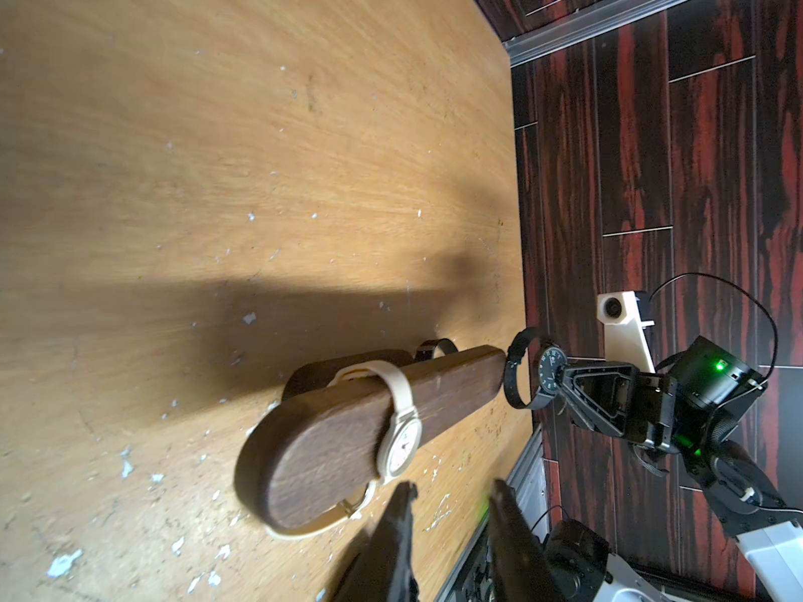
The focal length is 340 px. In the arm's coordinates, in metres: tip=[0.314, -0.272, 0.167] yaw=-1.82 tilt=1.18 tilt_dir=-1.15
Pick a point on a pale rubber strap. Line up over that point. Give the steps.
Pale rubber strap: at (358, 368)
Going straight down, the gripper lands at: (286, 461)
Error right in the image ~ 0.056 m
Error up in the image ~ 0.030 m
Image right, in the arm's axes = (cos(yaw), sin(yaw)) = (cos(-1.82), sin(-1.82)) = (-0.247, -0.969)
Image up, in the arm's axes = (-sin(yaw), cos(yaw)) = (0.969, -0.247)
Move = error right * image right + error up * image up = 0.056 * (-0.247, -0.969) + 0.030 * (0.969, -0.247) = (0.015, -0.062) m
Target = tip + move = (0.314, -0.272) + (0.015, -0.062) = (0.329, -0.334) m
Distance to move = sqrt(0.015**2 + (-0.062)**2) = 0.064 m
Lined up before moving (within 0.02 m)? 0.064 >= 0.02, so no
